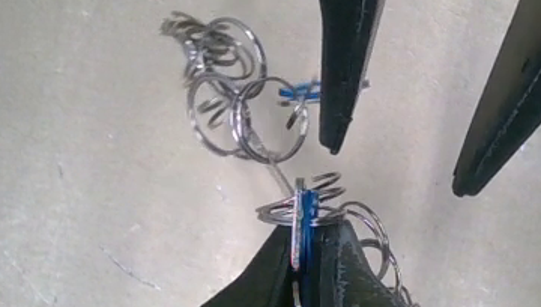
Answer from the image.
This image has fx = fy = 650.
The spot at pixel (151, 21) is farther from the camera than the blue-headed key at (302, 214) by 18.8 centimeters.
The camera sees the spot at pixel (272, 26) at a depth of 31.8 centimeters.
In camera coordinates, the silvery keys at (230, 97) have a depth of 32.1 centimeters.
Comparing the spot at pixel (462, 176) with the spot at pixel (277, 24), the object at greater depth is the spot at pixel (277, 24).
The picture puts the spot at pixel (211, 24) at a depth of 31.9 centimeters.
